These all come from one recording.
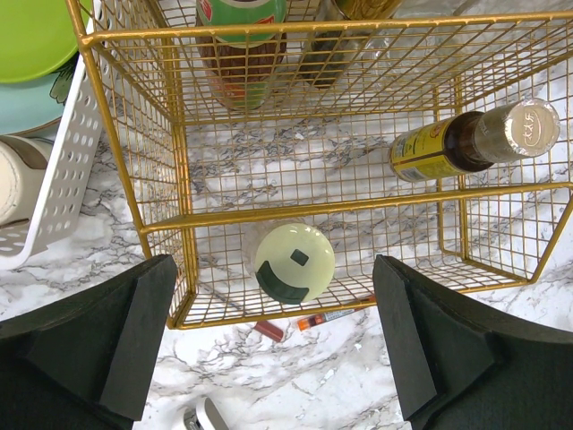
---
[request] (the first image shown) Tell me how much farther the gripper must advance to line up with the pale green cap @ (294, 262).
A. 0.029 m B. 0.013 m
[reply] A
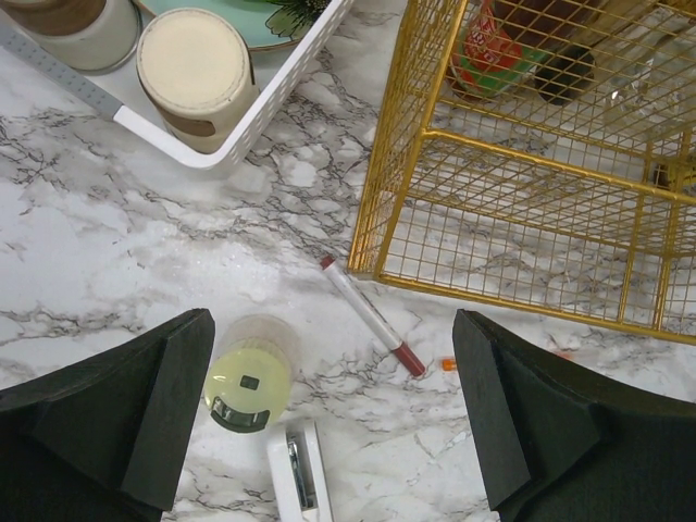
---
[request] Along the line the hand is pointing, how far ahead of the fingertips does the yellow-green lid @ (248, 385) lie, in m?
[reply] 0.018 m.
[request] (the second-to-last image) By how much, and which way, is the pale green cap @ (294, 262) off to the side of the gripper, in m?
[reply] 0.009 m to the right.
